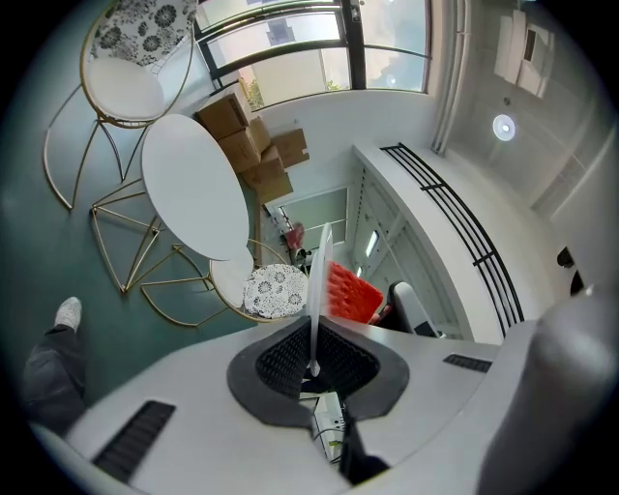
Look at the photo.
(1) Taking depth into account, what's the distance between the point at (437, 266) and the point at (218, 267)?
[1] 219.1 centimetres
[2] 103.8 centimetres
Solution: 1
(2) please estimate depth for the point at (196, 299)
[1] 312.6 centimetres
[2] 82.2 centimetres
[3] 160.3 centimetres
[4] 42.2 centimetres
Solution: 2
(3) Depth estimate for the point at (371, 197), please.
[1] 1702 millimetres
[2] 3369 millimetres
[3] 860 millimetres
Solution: 2
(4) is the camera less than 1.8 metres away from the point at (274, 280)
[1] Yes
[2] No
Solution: 1
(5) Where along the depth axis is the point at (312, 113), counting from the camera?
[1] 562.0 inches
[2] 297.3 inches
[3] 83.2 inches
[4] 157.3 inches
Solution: 3
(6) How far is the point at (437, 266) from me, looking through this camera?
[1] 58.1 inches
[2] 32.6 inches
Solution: 1
